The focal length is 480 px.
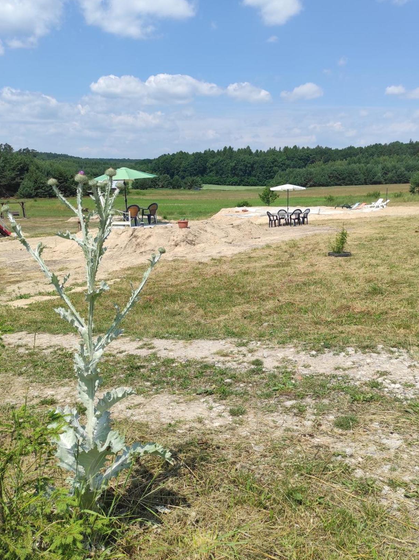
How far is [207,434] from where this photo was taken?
4.06m

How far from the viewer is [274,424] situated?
4.20 m

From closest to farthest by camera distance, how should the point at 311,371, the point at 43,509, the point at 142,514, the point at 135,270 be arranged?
1. the point at 43,509
2. the point at 142,514
3. the point at 311,371
4. the point at 135,270

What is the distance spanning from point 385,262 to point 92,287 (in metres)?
11.0

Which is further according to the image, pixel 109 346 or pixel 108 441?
pixel 109 346

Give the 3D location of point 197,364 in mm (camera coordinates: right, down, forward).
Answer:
(-146, 1041, 5939)

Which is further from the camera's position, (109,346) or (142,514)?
(109,346)

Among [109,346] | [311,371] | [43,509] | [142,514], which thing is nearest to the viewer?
[43,509]

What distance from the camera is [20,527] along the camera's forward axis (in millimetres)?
2092

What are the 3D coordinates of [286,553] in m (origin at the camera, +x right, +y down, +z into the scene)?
(0.42, 1.50, 2.66)

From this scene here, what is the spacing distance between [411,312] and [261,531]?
228 inches

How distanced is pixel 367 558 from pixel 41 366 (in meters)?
4.70

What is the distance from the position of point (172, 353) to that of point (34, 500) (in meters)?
4.33

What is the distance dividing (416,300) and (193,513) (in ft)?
22.0

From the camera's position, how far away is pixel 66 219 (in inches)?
1512

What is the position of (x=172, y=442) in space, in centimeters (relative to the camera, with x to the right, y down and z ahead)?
(-30, 131, 391)

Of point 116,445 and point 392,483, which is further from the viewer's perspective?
point 392,483

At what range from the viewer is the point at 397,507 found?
3002 mm

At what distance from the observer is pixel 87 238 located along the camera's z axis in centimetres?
270

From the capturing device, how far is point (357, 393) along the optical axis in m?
4.79

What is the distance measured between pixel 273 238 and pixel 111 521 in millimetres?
17636

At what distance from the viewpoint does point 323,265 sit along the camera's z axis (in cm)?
1254

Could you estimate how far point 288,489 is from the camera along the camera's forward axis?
10.5 feet
